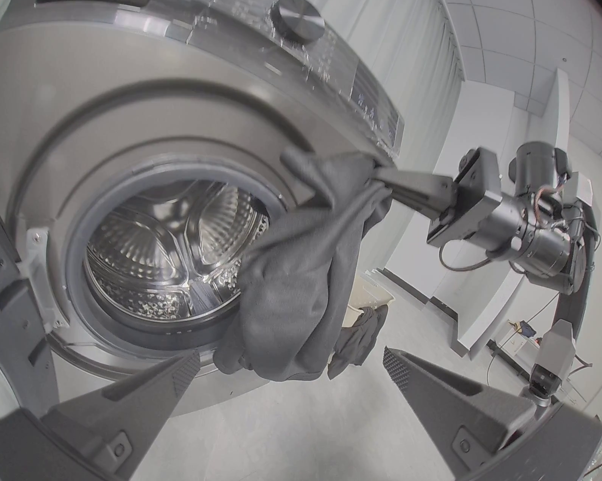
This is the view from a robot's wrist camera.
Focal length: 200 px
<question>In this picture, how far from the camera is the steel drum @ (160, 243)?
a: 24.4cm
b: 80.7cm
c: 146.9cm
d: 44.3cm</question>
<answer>d</answer>
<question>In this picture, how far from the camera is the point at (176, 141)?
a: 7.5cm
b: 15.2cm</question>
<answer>b</answer>
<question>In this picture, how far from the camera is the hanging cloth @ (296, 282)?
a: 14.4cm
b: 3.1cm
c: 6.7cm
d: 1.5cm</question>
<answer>a</answer>
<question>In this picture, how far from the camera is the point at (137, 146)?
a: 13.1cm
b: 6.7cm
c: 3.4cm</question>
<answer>a</answer>
